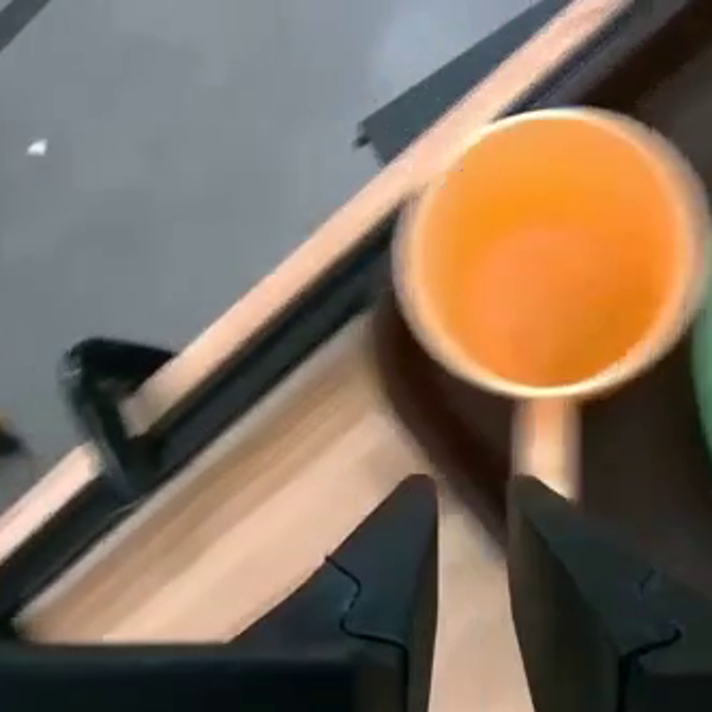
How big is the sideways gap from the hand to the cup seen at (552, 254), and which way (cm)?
Estimate: 4.1 centimetres to the right.

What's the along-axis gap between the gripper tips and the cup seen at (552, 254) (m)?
Something like 0.169 metres.

